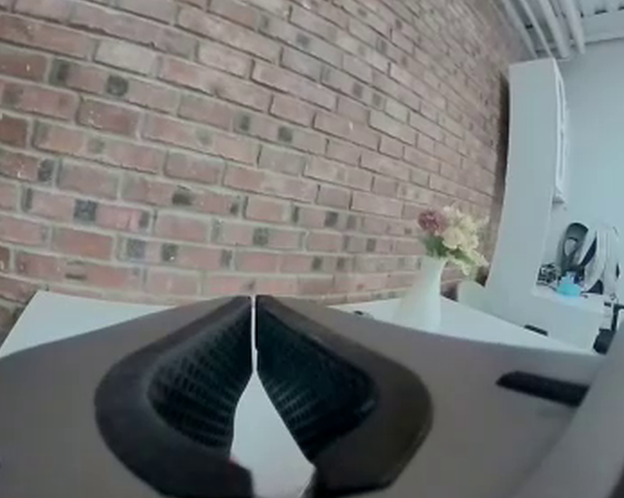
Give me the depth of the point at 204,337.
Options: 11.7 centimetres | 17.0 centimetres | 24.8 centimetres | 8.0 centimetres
8.0 centimetres
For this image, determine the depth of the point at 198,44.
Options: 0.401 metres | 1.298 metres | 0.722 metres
0.401 metres
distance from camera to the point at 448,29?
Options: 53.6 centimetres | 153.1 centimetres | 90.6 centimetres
90.6 centimetres
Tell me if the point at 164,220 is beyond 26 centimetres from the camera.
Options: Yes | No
Yes
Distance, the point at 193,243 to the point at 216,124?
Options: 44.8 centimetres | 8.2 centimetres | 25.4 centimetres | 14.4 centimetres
25.4 centimetres
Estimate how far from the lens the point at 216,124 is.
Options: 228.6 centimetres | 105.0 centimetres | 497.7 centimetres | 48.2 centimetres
48.2 centimetres
